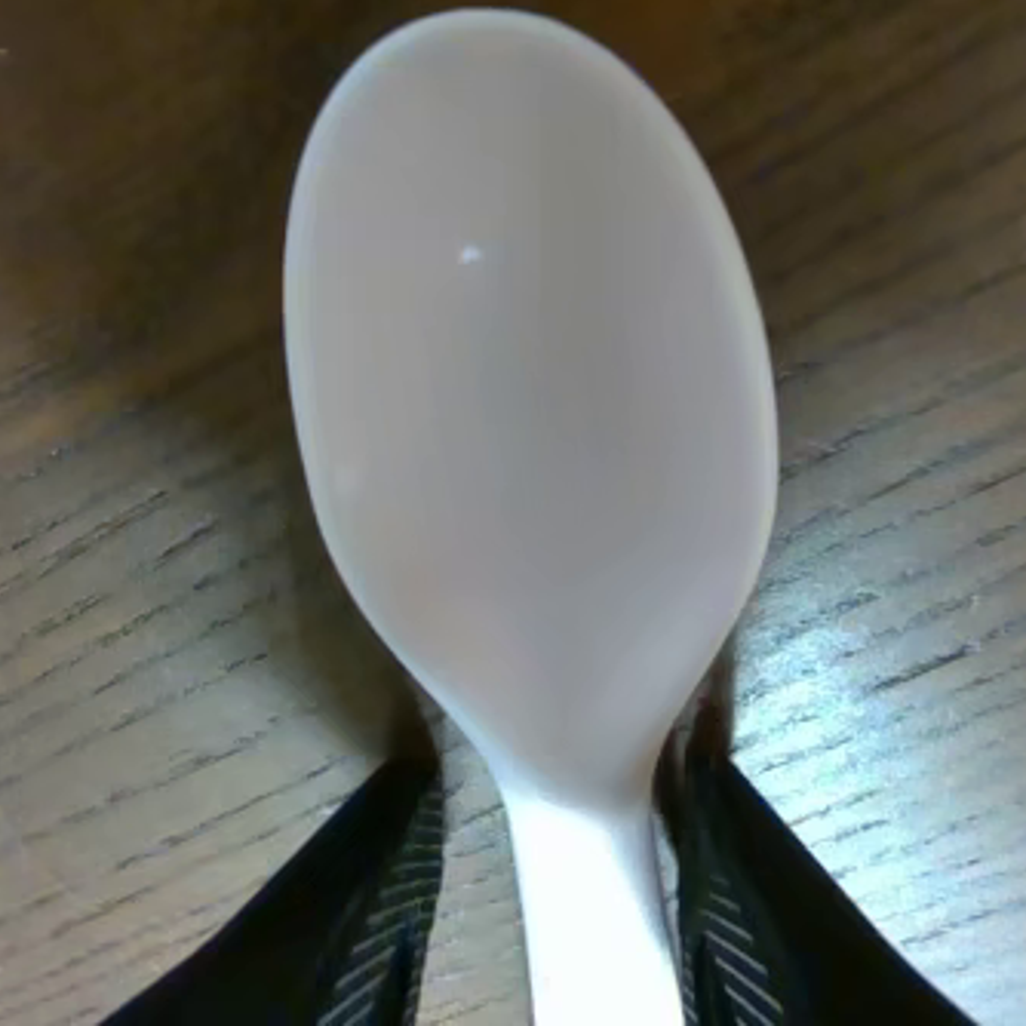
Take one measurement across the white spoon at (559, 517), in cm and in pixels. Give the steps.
Physical size ~ 3.4 cm
Edges: (328, 549), (776, 488)
Apparent size = sqrt((776 - 328)**2 + (549 - 488)**2) = 452 px
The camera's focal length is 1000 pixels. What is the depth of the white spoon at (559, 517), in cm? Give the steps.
Distance from the camera = focal length * physical size / apparent size = 1000 * 3.4 / 452 = 7.5 cm
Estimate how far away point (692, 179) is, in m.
0.07
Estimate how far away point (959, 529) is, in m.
0.08
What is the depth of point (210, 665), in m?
0.09
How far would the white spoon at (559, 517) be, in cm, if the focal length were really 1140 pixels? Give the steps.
Distance from the camera = focal length * physical size / apparent size = 1140 * 3.4 / 452 = 8.6 cm
